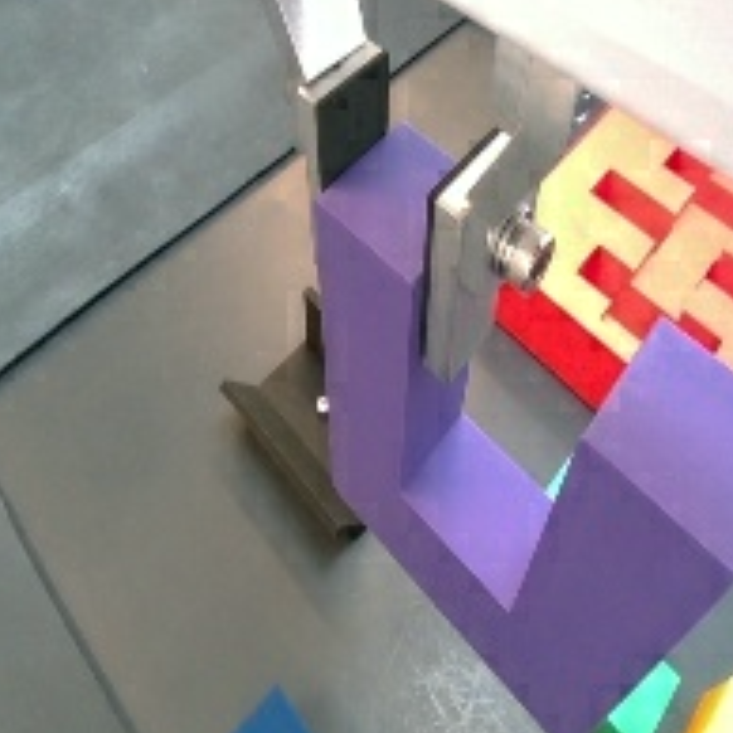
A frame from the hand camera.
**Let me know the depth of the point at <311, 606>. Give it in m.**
0.382 meters

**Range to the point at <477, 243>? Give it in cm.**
11.2 centimeters

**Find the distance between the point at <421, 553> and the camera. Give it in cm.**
17.9 centimeters

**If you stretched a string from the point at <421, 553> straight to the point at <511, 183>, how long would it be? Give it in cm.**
9.8 centimeters

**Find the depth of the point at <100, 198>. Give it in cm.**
50.0 centimeters

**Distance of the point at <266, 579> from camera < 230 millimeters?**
No

